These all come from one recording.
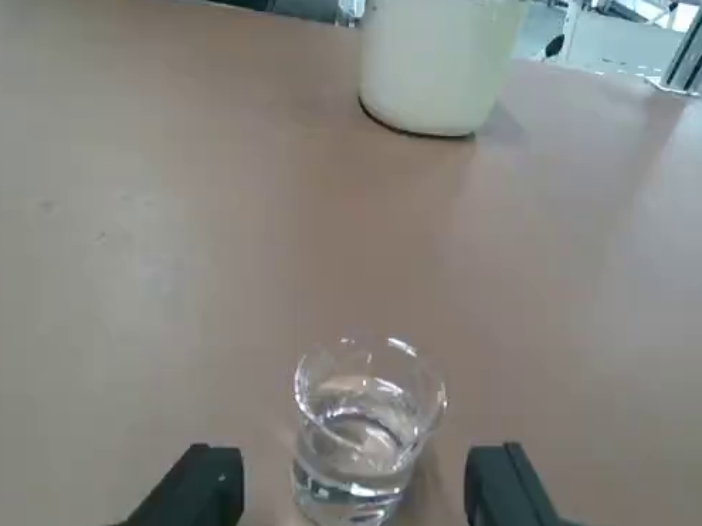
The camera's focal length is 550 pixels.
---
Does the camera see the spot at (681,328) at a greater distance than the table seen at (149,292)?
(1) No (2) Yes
2
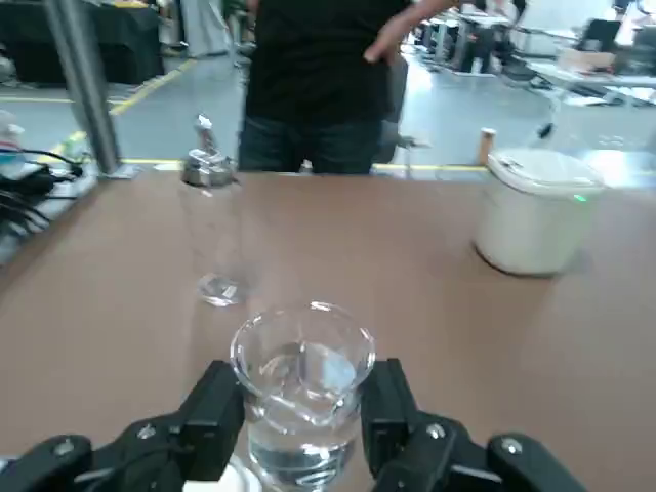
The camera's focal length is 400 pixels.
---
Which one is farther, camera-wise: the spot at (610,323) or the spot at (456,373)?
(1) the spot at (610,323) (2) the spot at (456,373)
1
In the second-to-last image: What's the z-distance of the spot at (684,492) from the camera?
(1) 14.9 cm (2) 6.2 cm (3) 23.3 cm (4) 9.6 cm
3
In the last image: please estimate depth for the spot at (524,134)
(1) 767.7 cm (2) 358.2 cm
2
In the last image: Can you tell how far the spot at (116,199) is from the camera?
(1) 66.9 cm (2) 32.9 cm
1
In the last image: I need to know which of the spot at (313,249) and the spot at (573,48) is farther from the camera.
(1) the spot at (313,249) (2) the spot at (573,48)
2
